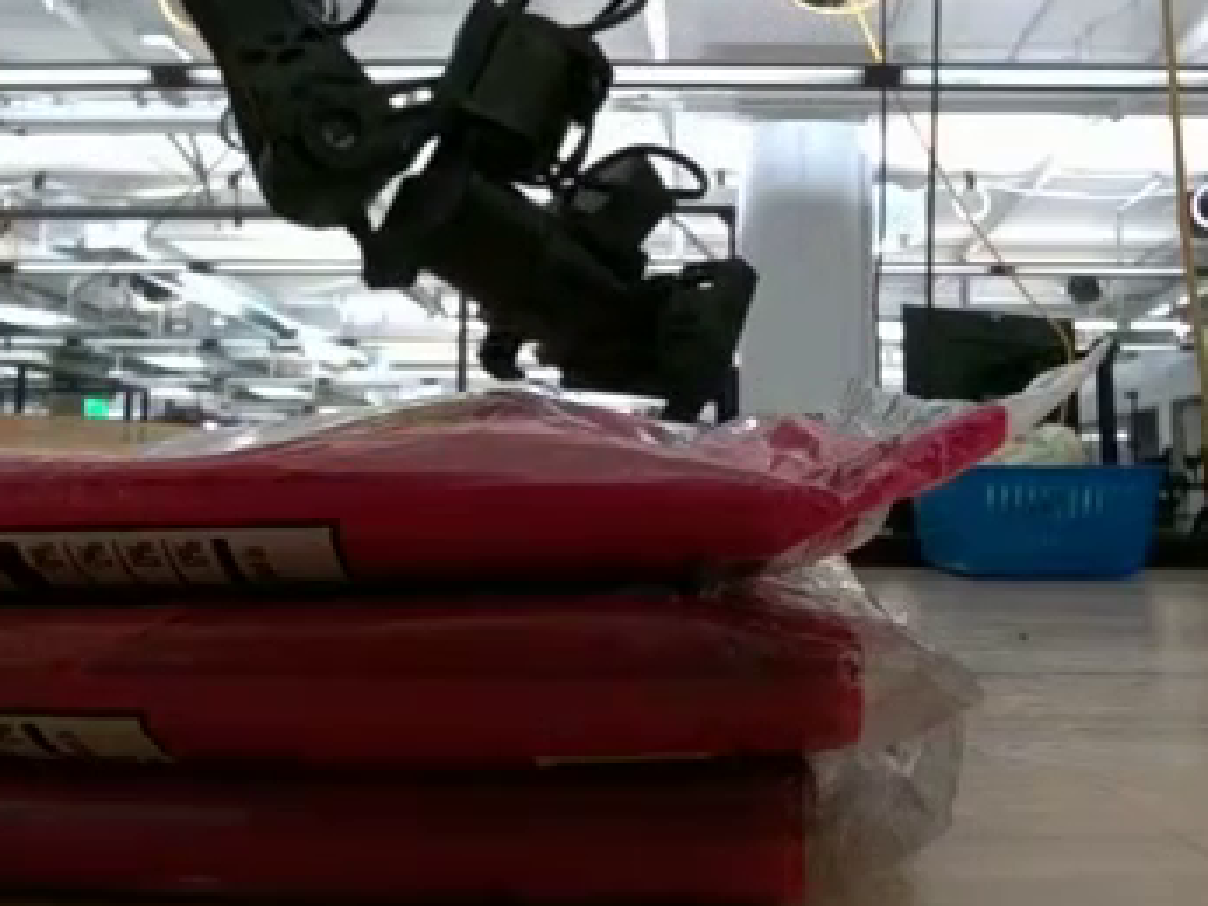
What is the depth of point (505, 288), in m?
0.536
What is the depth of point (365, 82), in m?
0.496
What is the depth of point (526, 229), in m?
0.531
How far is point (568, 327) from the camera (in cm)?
56.1
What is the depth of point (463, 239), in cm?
51.2
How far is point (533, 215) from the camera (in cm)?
53.7
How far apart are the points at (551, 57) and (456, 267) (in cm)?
10.9
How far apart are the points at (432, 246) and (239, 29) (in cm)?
12.0
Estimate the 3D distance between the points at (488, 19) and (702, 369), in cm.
19.6
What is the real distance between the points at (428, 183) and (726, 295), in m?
0.143
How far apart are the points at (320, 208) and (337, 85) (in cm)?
5.4
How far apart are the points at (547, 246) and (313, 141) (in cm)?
11.5
